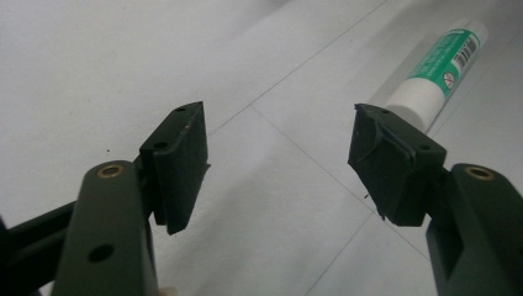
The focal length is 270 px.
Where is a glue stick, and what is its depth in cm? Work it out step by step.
Position in the image: (418, 99)
Opposite edges: (422, 58), (458, 82)
Size in pixels = sqrt((458 - 422)**2 + (82 - 58)**2) = 43 px
Actual size ~ 2.4 cm
Depth = focal length * actual size / size in pixels = 270 * 2.4 / 43 = 15.1 cm
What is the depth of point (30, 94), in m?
0.160
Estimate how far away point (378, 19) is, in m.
0.207
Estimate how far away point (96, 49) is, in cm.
18.0
